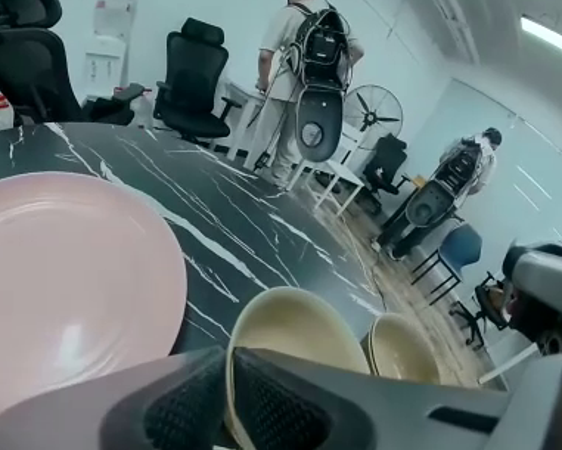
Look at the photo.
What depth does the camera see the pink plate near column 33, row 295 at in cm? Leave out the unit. 9.6
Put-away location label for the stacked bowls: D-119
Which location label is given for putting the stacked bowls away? D-119
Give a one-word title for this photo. Tableware
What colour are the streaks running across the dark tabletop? The streaks are white.
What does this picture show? A gripper holds a cream bowl over a dark marble-patterned table with a pink plate and more bowls on it, while two people wearing backpack-like gear stand in the room behind.
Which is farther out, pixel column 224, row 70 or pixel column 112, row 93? pixel column 224, row 70
